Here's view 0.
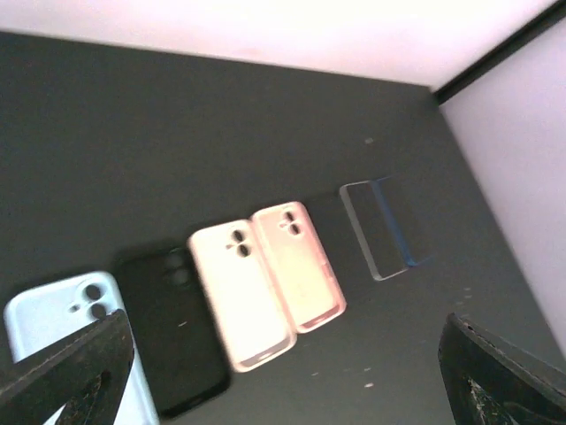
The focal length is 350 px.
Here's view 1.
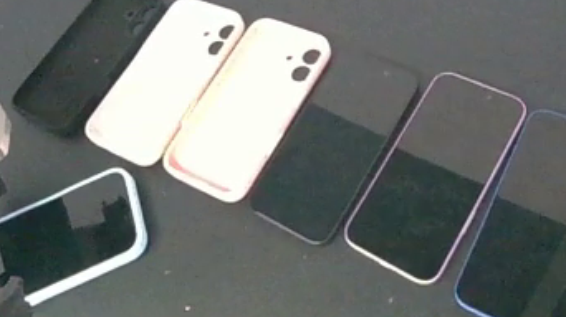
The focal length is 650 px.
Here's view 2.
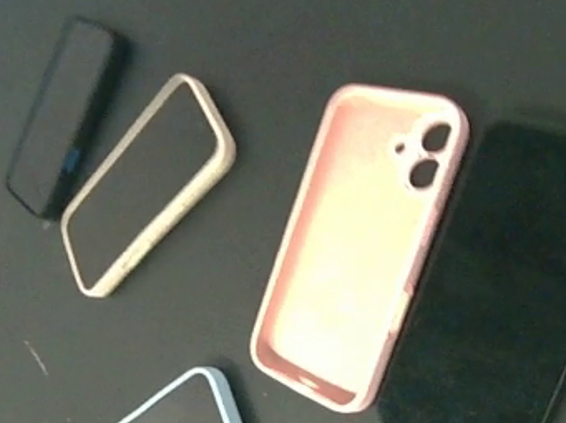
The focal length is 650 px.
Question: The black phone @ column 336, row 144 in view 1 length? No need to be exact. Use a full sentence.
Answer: The longest measurement of the black phone @ column 336, row 144 in view 1 is around 15cm.

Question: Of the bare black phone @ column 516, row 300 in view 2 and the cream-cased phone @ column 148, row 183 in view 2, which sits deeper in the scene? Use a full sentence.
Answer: Depth comparison of the bare black phone @ column 516, row 300 in view 2 and the cream-cased phone @ column 148, row 183 in view 2: the farther is the cream-cased phone.

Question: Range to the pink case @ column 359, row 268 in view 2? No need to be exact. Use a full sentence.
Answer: The pink case @ column 359, row 268 in view 2 lies at roughly 32cm from the camera.

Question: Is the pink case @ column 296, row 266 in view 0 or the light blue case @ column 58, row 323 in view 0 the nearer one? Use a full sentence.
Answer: Checking the pink case @ column 296, row 266 in view 0 against the light blue case @ column 58, row 323 in view 0, the one with less depth is the light blue case.

